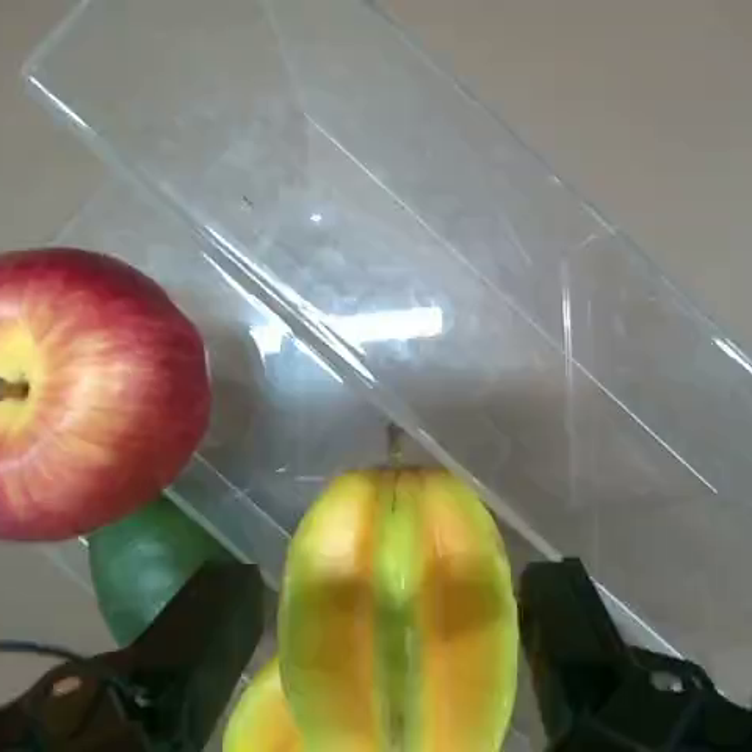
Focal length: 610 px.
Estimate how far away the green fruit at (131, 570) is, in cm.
22.1
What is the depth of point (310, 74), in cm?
29.8
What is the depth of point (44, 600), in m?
0.302
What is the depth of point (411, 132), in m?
0.301
